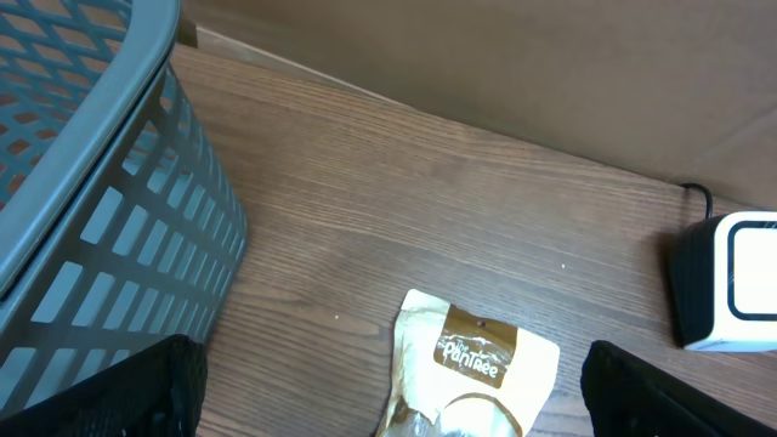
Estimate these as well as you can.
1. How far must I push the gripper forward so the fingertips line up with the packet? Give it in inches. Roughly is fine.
The packet: 8 in.
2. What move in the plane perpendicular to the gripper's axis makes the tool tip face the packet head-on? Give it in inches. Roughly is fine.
Move 3 in right and 8 in down.
